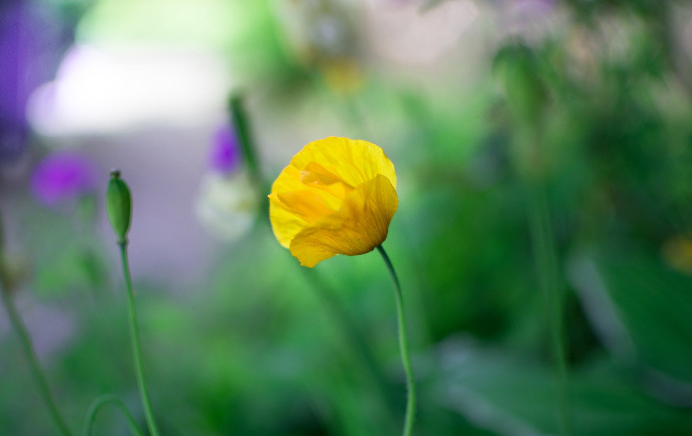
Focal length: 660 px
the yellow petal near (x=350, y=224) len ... 4.3cm
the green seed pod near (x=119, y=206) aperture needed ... 1.0cm
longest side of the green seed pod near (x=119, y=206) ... 2.8cm
